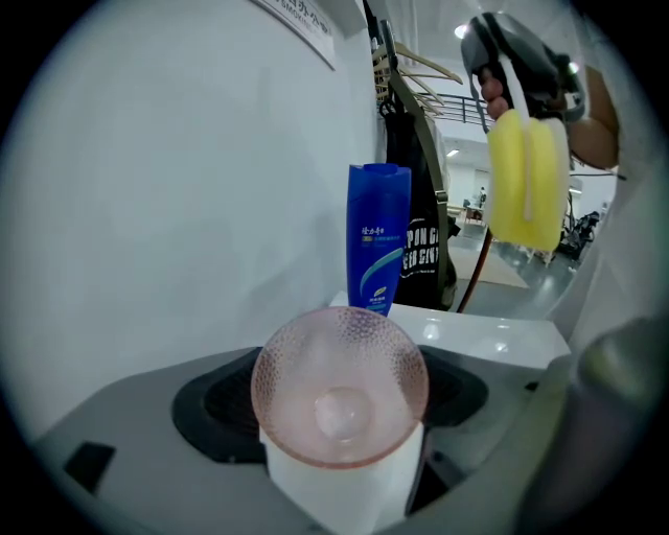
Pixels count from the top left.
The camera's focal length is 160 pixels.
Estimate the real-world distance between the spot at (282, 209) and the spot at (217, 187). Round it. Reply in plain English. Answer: As the crow flies, the spot at (282, 209) to the spot at (217, 187) is 0.06 metres.
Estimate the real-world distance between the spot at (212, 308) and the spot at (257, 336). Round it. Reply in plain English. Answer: As the crow flies, the spot at (212, 308) to the spot at (257, 336) is 0.05 metres.
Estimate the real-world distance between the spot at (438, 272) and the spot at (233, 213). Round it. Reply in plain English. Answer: As the crow flies, the spot at (438, 272) to the spot at (233, 213) is 0.42 metres.
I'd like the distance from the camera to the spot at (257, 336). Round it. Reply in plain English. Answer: In this image, the depth of the spot at (257, 336) is roughly 0.12 metres.
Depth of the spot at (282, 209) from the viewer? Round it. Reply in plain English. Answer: The depth of the spot at (282, 209) is 0.13 metres.
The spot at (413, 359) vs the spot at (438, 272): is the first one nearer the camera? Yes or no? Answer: yes
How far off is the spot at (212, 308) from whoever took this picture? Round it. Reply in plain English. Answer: From the look of it, the spot at (212, 308) is 0.08 metres from the camera.
